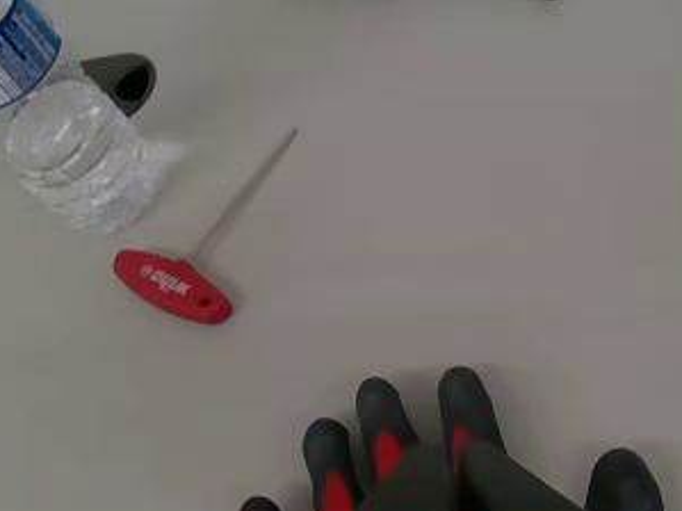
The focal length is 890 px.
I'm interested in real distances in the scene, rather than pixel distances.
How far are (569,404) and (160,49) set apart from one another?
0.362 meters

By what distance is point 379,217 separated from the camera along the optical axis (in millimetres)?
462

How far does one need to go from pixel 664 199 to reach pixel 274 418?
8.28 inches

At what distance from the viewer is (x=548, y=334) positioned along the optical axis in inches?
15.65

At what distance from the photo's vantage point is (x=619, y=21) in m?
0.485

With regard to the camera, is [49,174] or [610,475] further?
[49,174]

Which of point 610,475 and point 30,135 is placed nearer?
point 610,475

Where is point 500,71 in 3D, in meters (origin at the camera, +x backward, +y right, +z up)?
(-0.491, 0.087, 0.099)

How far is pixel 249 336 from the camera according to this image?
44.7cm

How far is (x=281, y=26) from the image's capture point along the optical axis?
56.7cm

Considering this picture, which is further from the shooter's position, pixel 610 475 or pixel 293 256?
pixel 293 256

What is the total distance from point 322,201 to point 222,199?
61mm

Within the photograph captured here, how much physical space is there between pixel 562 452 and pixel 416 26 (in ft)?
0.902

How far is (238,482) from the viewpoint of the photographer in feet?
1.326

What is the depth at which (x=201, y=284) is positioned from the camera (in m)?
0.460

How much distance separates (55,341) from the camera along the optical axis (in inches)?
19.03

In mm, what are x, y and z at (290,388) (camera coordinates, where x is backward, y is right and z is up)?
(-422, -24, -64)

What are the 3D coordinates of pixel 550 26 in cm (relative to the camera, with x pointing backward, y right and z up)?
(-49.8, 11.6, 12.6)

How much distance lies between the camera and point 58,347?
48.0 cm

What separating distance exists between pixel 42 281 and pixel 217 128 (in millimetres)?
134
